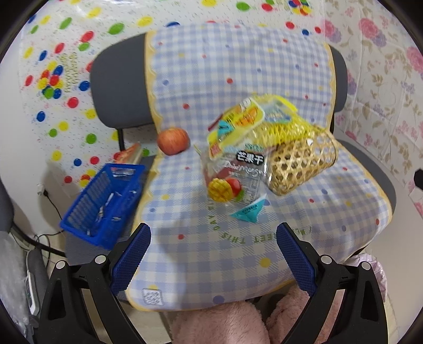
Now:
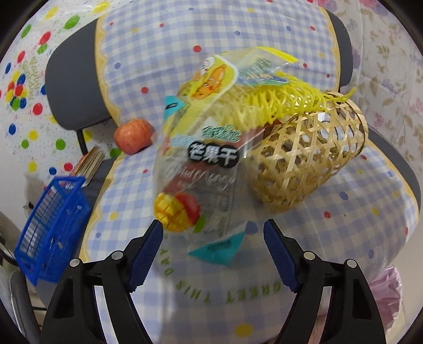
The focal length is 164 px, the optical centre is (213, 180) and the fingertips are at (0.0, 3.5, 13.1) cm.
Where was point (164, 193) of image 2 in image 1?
[217, 178]
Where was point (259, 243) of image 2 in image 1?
[270, 210]
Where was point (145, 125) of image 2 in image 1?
[184, 133]
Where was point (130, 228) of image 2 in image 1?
[182, 204]
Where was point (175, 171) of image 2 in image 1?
[225, 166]
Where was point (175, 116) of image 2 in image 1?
[225, 134]
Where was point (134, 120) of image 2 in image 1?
[175, 129]
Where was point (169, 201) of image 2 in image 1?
[221, 183]
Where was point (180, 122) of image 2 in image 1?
[227, 138]
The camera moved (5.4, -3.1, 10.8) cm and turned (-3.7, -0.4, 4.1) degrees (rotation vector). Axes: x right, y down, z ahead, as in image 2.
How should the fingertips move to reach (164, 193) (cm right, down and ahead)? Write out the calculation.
Match in image 1: (217, 178)
Lens distortion: small
Corrected for the turn = (217, 178) rotated by (3.7, 0.4, -4.1) degrees = (218, 167)
Disparity in x = 218 - 164 = 54 px
Pixels from centre = 218 - 213 = 5 px
Depth = (focal length * move right - pixels from centre * move ahead) / disparity = (164 * 5.4 - 5 * 10.8) / 54 = (885.6 - 54) / 54 = 831.6 / 54 = 15.4 cm
Right of the camera = (x - centre x) * depth / focal length = (164 - 213) * 15.4 / 164 = -4.6 cm
Down from the camera = (y - centre y) * depth / focal length = (193 - 180) * 15.4 / 164 = 1.2 cm
From the fingertips = (right, down, depth) - fingertips = (-4.6, 1.2, 15.4) - (0.0, 3.5, 13.1) = (-4.6, -2.3, 2.3) cm
Would closing now pinch that exact spot? no
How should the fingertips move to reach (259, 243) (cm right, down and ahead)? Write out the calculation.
Match in image 1: (270, 210)
Lens distortion: small
Corrected for the turn = (270, 210) rotated by (3.7, 0.4, -4.1) degrees = (272, 195)
Disparity in y = 195 - 243 = -48 px
Pixels from centre = 195 - 180 = 15 px
Depth = (focal length * move down - pixels from centre * move ahead) / disparity = (164 * (-3.1) - 15 * 10.8) / (-48) = (-508.4 - 162) / (-48) = -670.4 / (-48) = 14.0 cm
Right of the camera ≈ 4.3 cm
Down from the camera ≈ 5.9 cm
From the fingertips = (right, down, depth) - fingertips = (4.3, 5.9, 14.0) - (0.0, 3.5, 13.1) = (4.3, 2.4, 0.9) cm
Would closing now pinch that exact spot? no
